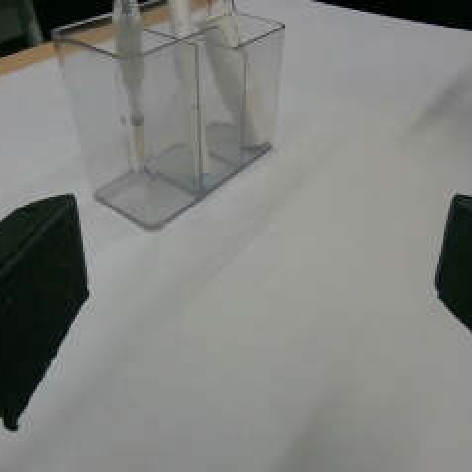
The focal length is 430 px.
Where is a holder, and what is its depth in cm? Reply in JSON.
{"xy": [174, 95], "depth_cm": 21.2}
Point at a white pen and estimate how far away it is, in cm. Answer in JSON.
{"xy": [124, 32], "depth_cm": 23.5}
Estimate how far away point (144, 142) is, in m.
0.213
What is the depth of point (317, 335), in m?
0.198
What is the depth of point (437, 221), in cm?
26.0
